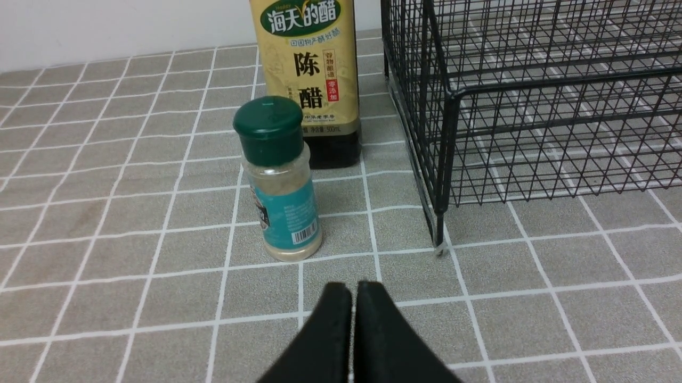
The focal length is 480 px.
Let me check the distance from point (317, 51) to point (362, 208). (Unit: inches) 4.3 inches
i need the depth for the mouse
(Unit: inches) not visible
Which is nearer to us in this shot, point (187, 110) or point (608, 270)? point (608, 270)
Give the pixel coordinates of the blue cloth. not in this picture
